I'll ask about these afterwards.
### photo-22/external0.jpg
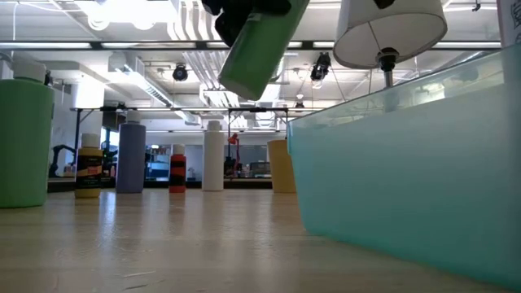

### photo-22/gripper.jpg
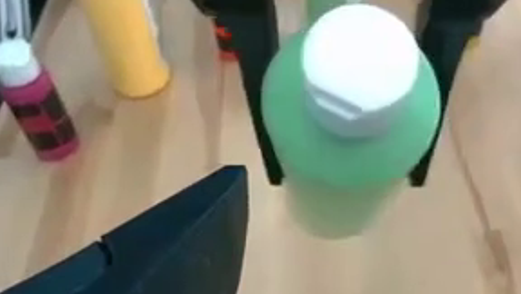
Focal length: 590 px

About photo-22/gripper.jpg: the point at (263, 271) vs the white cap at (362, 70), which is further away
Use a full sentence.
In terms of distance to the camera, between the point at (263, 271) and the white cap at (362, 70) the larger belongs to the point at (263, 271).
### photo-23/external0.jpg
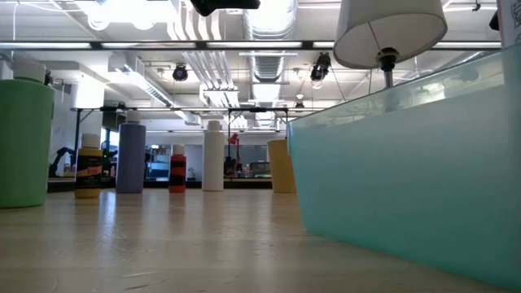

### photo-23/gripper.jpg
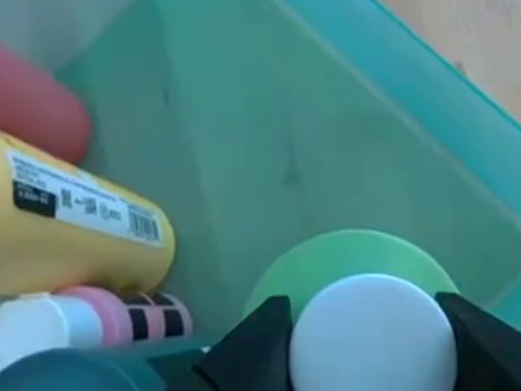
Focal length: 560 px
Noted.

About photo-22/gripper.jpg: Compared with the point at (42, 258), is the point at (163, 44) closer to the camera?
no
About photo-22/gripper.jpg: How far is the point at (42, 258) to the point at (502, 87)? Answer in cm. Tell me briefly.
The point at (42, 258) and the point at (502, 87) are 37.4cm apart.
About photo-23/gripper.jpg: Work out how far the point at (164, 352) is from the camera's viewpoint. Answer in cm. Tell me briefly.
The point at (164, 352) appears at a camera distance of 15.6cm.
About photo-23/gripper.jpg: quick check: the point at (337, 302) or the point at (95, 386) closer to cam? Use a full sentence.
The nearer to the camera, of the point at (337, 302) and the point at (95, 386), is the point at (337, 302).
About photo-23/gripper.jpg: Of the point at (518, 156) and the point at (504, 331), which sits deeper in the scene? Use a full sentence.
Of the point at (518, 156) and the point at (504, 331), the one with the larger depth is the point at (518, 156).
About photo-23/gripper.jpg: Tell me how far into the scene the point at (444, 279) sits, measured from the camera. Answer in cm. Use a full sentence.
The estimated depth of the point at (444, 279) from the camera is 10.7cm.
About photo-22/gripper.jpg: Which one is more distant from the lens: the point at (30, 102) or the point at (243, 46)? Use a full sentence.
When the point at (30, 102) and the point at (243, 46) are compared by camera distance, the farther is the point at (30, 102).
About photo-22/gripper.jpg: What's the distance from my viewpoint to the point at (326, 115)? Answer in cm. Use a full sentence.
The range from the camera to the point at (326, 115) is 13.4cm.
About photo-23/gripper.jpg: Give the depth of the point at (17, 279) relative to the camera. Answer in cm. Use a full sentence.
The image puts the point at (17, 279) at a depth of 17.4cm.
